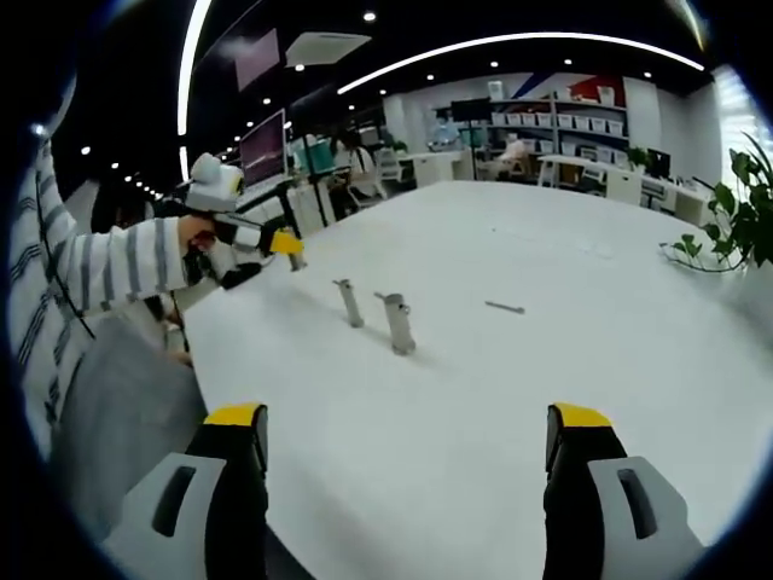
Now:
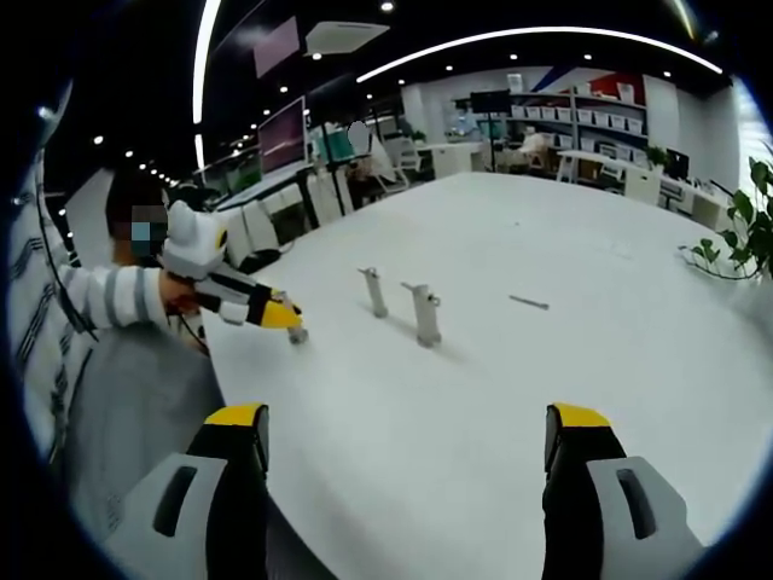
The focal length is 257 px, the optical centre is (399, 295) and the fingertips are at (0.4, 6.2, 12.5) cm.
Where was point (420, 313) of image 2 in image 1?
[393, 322]
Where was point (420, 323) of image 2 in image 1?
[394, 331]
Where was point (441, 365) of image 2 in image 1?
[418, 373]
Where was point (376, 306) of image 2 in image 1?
[352, 316]
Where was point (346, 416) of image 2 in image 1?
[323, 424]
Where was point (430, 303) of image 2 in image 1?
[401, 312]
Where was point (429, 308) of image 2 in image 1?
[400, 317]
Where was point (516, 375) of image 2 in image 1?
[494, 379]
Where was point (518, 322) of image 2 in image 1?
[496, 327]
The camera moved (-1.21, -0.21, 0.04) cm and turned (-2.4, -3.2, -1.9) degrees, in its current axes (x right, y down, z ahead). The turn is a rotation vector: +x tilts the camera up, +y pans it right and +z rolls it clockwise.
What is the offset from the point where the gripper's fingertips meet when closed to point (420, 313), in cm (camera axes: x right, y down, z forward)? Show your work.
Same point in image 1: (393, 322)
Lens distortion: small
With the camera's turn undone = (393, 322) rotated by (2.4, 3.2, 1.9) degrees = (407, 311)
Parallax in x = 407 - 420 = -13 px
Pixels from centre = 407 - 399 = 8 px
Depth = (focal length * move right - pixels from centre * move ahead) / parallax = (257 * (-1.21) - 8 * 0.04) / (-13) = (-310.97 - 0.32) / (-13) = -311.29 / (-13) = 23.9 cm
Right of the camera = (x - centre x) * depth / focal length = (420 - 399) * 23.9 / 257 = 2.0 cm
Down from the camera = (y - centre y) * depth / focal length = (313 - 295) * 23.9 / 257 = 1.7 cm
From the fingertips = (right, down, depth) - fingertips = (2.0, 1.7, 23.9) - (0.4, 6.2, 12.5) = (1.6, -4.5, 11.4) cm
If I closed now, would that point be between the fingertips? no
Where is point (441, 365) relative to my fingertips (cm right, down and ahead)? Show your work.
Same point in image 1: (418, 373)
Lens distortion: too large to triangulate
Depth by eye: about 24.1 cm
Right of the camera: about 4.1 cm
Down from the camera: about 6.8 cm
From the fingertips = (right, down, depth) - fingertips = (4.1, 6.8, 24.1) - (0.4, 6.2, 12.5) = (3.7, 0.6, 11.6) cm
If I closed now, would that point be between the fingertips? no
